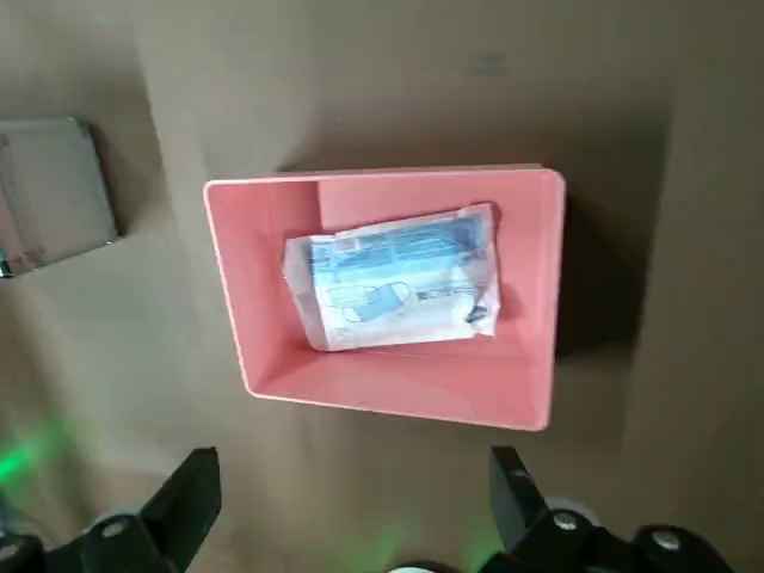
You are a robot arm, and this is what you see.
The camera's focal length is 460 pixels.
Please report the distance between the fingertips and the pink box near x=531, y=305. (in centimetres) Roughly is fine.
37 centimetres
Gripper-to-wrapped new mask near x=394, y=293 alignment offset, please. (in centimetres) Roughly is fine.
right 2 centimetres and up 1 centimetre
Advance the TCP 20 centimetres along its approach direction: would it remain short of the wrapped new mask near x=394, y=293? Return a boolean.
true
